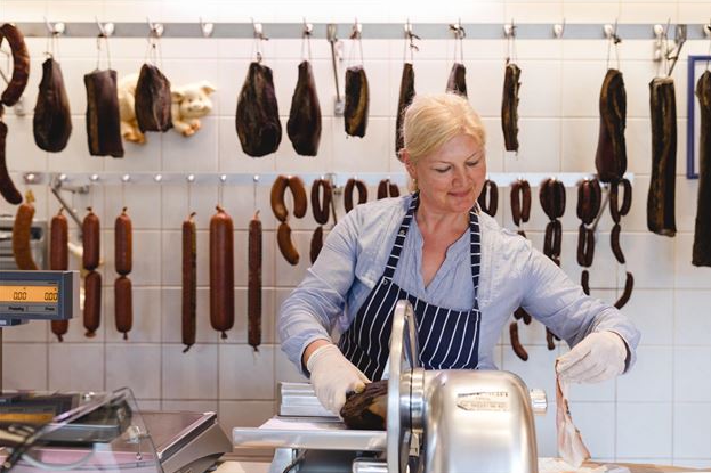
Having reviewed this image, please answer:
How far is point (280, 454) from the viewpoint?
1794 millimetres

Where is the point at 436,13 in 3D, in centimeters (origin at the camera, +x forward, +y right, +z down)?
(405, 39, -108)

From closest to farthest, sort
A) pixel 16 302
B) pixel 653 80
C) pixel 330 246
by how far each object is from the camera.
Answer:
pixel 16 302 → pixel 330 246 → pixel 653 80

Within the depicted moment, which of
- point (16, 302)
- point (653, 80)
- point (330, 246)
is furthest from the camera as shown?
point (653, 80)

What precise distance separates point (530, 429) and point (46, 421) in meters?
0.75

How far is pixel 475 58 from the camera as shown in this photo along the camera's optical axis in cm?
406

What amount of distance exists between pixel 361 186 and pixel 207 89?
944 millimetres

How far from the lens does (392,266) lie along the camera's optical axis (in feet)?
8.89

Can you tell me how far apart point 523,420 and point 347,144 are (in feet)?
9.50

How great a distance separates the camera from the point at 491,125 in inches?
160

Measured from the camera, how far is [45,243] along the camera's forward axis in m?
3.95

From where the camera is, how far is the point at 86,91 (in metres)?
3.91

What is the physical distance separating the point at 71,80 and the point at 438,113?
7.52ft

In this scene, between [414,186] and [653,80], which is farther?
[653,80]

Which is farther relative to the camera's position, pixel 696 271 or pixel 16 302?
pixel 696 271

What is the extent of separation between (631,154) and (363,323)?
6.43 feet

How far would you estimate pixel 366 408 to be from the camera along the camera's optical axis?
1.56 meters

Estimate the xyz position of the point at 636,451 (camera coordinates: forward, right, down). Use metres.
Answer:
(4.10, 1.38, 1.06)

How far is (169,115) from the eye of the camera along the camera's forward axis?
372cm

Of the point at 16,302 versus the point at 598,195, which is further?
the point at 598,195

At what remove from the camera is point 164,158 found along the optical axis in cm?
409

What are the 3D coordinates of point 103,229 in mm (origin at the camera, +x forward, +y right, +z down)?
(4088, -1233, -33)

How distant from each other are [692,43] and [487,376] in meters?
3.25
